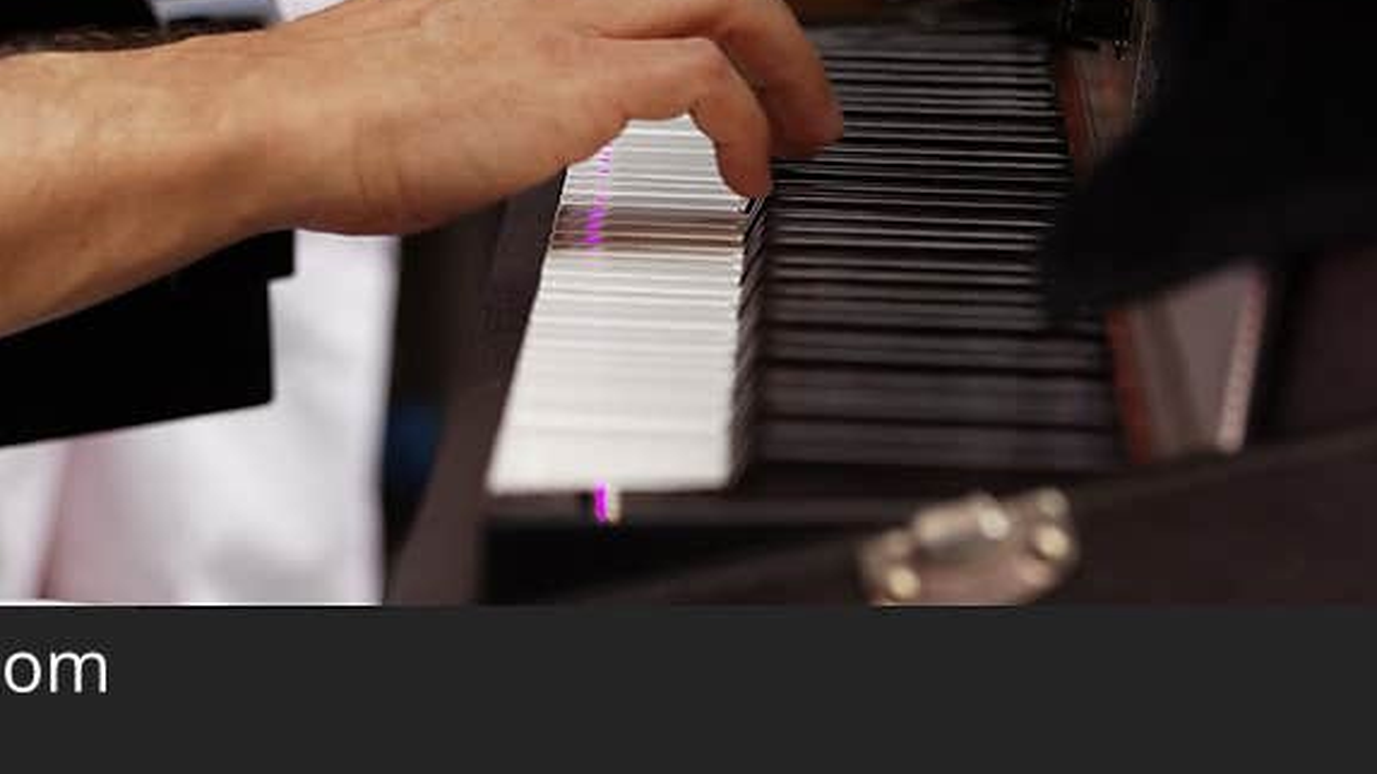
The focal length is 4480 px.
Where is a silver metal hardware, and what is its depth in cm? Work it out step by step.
Pixel: (974, 551)
Edges: (861, 573), (1075, 534)
Size in pixels = sqrt((1075 - 861)^2 + (573 - 534)^2) = 218 px
Actual size: about 5.5 cm
Depth = focal length * actual size / size in pixels = 4480 * 5.5 / 218 = 113.0 cm
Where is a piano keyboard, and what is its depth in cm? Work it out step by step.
Pixel: (818, 294)
Edges: (510, 395), (1068, 183)
Size in pixels = sqrt((1068 - 510)^2 + (395 - 183)^2) = 597 px
Actual size: about 17.8 cm
Depth = focal length * actual size / size in pixels = 4480 * 17.8 / 597 = 133.6 cm
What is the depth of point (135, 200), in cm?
136.3
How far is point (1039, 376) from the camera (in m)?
1.269
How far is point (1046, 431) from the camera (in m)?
1.226
